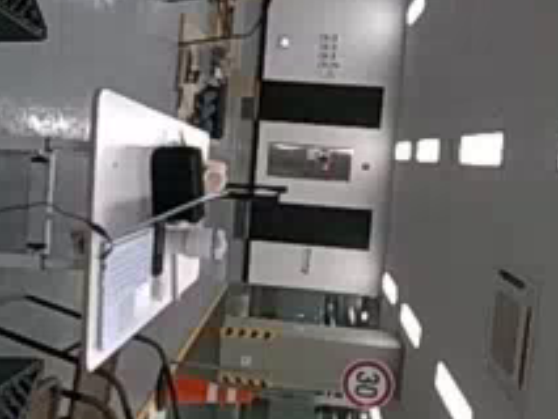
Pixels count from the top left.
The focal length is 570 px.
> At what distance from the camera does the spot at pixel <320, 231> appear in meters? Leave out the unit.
8.60
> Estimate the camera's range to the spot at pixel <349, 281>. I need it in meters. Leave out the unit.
8.71
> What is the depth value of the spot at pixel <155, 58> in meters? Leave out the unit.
3.90
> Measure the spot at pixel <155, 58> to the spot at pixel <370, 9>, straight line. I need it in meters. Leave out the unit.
5.14
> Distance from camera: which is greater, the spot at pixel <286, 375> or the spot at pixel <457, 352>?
spot at pixel <286, 375>
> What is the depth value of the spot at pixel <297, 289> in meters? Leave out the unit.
8.74
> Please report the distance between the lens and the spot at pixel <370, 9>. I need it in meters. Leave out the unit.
8.17
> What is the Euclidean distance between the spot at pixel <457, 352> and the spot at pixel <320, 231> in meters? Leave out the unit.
3.50
